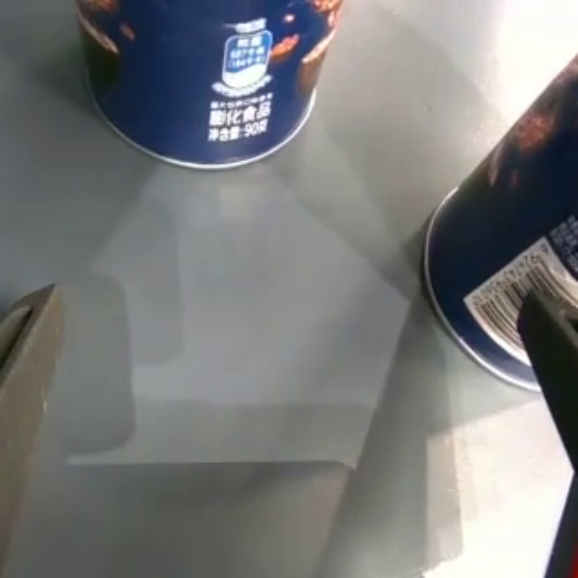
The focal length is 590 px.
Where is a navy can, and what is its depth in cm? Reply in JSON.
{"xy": [203, 64], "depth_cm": 12.8}
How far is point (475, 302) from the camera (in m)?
0.145
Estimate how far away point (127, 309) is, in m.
0.154
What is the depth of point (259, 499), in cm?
14.1
